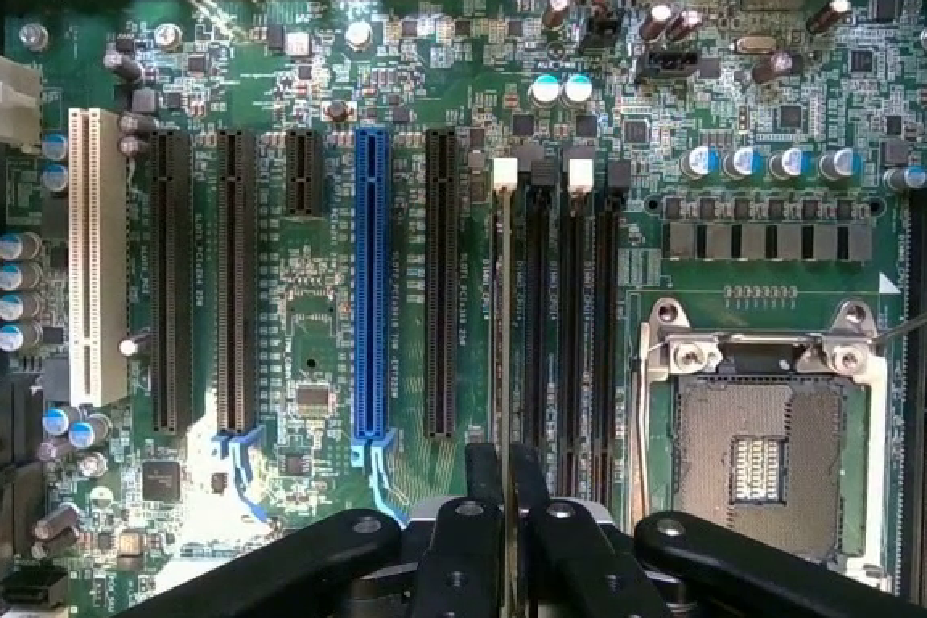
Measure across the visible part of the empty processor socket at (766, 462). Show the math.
Actual span ~ 4.9 cm
Opposite edges: (679, 455), (840, 469)
Span in pixels = sqrt((840 - 679)**2 + (469 - 455)**2) = 162 px
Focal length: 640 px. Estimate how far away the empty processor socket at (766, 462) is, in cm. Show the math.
Distance from the camera = focal length * actual span / span in pixels = 640 * 4.9 / 162 = 19.4 cm
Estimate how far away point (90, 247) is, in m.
0.180
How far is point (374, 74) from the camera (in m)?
0.191
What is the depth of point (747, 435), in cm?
18.8
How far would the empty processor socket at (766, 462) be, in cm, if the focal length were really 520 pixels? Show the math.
Distance from the camera = focal length * actual span / span in pixels = 520 * 4.9 / 162 = 15.7 cm
